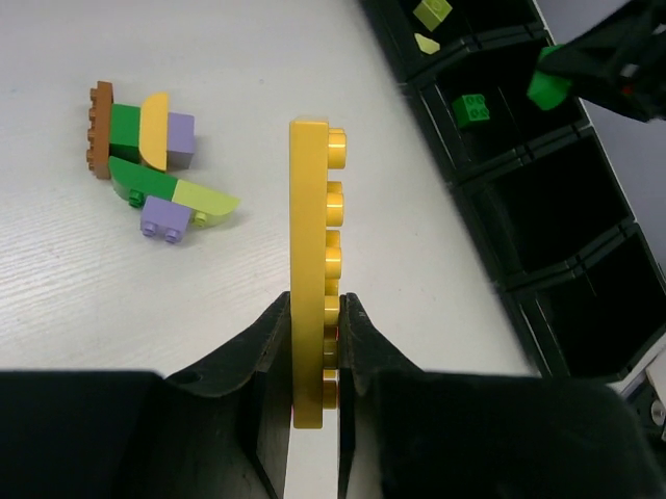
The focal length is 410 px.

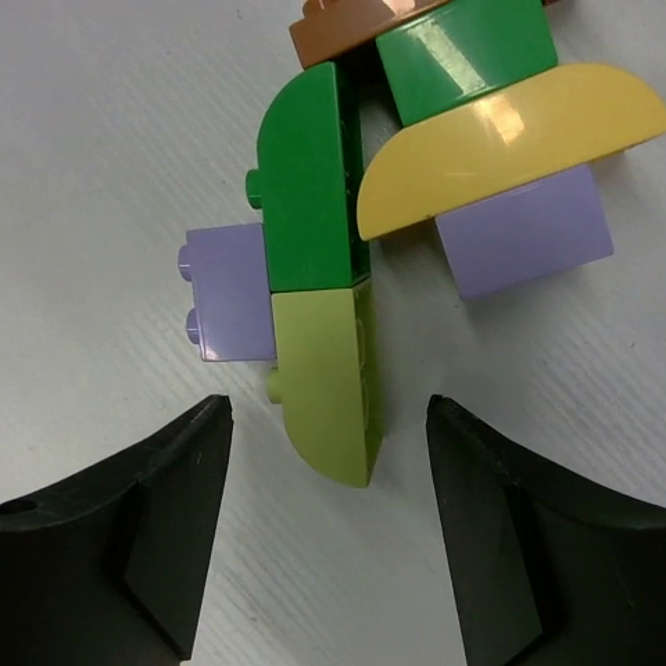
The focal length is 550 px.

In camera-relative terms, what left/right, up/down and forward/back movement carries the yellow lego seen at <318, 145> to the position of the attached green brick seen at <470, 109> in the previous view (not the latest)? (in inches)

6.4 right / 5.4 up / 13.9 forward

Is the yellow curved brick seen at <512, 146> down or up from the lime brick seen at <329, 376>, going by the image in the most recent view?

up

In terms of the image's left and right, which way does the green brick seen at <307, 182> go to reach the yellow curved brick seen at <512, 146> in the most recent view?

right

